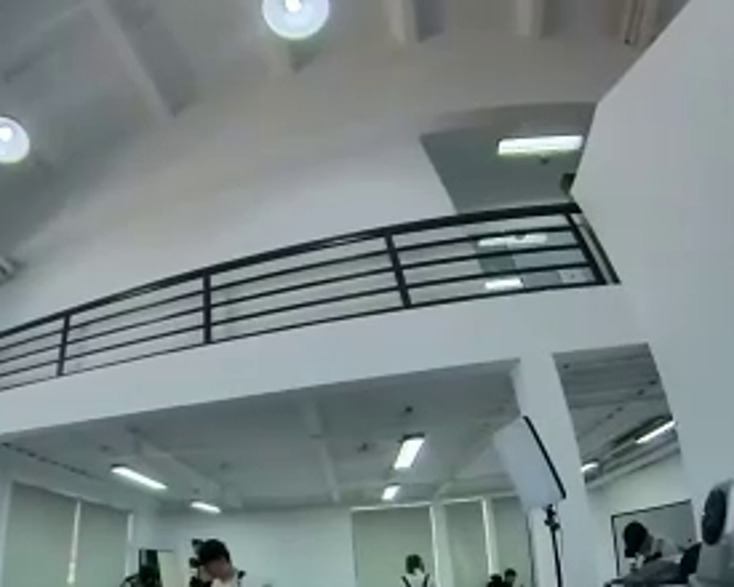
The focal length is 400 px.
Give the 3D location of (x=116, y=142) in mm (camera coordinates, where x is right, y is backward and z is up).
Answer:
(-2426, -3836, 1782)

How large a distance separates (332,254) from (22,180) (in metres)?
3.608

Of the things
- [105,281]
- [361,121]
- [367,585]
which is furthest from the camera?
[367,585]

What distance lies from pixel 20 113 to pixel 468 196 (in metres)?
4.633

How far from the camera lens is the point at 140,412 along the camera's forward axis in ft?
7.254

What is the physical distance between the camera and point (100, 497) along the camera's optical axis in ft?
13.945

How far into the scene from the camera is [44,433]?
7.190 feet

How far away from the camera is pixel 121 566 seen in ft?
14.159

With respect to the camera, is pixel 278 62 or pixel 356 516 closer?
pixel 278 62

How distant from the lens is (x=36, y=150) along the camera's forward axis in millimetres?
3429

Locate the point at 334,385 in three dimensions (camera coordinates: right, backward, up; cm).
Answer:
(-16.6, -236.3, -52.0)

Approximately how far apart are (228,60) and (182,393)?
3335mm

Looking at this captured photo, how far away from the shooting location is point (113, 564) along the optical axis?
13.628 feet

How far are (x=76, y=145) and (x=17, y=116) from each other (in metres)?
0.684

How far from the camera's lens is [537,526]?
569.9 cm

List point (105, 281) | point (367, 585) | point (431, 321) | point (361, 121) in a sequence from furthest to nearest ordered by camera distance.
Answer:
point (367, 585)
point (361, 121)
point (105, 281)
point (431, 321)

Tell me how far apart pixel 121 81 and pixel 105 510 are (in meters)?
5.576

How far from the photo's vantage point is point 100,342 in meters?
2.736

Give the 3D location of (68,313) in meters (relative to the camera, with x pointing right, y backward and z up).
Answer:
(-2.422, -2.799, -0.023)

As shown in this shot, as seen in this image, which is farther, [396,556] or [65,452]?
[396,556]

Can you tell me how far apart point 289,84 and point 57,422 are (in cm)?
381.8

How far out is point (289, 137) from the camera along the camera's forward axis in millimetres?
3761
